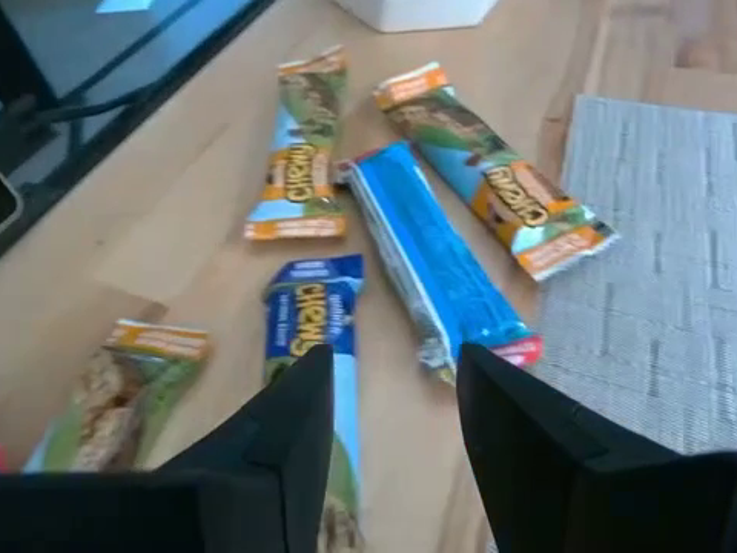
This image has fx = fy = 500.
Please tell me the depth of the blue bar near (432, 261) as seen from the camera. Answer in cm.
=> 18.1 cm.
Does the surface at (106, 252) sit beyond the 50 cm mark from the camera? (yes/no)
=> No.
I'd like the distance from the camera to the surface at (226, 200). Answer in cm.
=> 23.5 cm.
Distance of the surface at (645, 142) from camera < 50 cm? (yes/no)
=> Yes.
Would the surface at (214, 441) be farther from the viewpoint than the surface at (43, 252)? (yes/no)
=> No.
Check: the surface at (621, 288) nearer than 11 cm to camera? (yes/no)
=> No.
